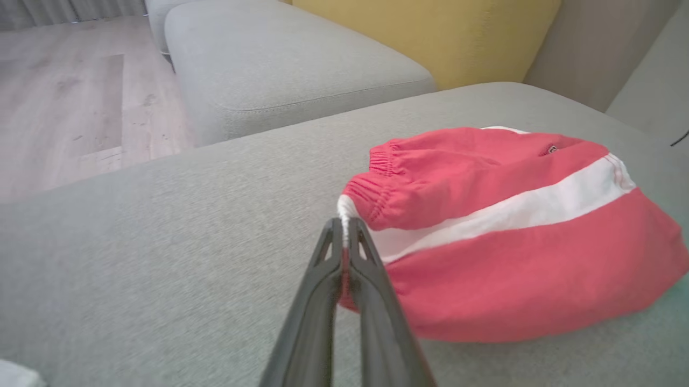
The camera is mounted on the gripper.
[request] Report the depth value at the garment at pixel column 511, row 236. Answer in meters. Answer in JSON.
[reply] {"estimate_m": 0.170}
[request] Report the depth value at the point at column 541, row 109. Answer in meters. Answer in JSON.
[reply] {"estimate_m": 0.441}
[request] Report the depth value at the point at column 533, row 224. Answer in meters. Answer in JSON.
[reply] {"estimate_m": 0.184}
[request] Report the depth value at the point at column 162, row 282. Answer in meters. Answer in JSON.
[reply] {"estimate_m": 0.179}
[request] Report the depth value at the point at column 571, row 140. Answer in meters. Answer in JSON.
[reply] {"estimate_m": 0.270}
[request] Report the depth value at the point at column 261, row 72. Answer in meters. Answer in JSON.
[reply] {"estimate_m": 0.534}
